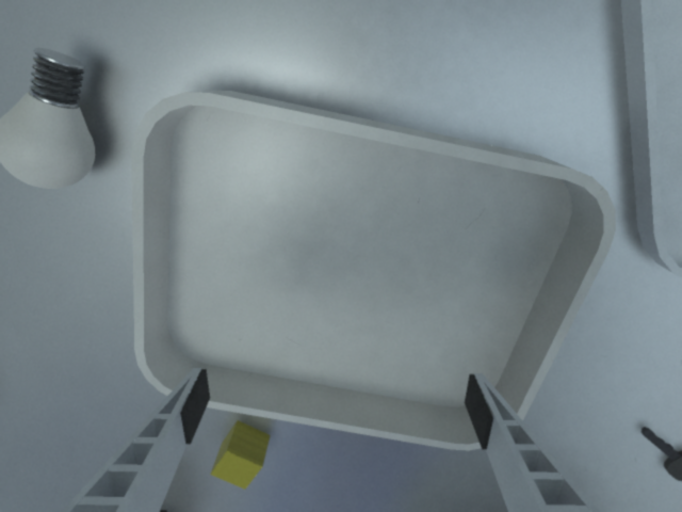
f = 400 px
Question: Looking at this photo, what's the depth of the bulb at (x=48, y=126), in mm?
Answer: 157

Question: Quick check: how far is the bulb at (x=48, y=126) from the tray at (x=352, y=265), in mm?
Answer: 140

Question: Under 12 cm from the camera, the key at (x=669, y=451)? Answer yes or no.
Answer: no

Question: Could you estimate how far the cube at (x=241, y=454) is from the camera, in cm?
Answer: 23.4

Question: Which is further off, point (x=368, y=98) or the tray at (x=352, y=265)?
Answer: tray at (x=352, y=265)

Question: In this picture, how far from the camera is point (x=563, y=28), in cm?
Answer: 16.2

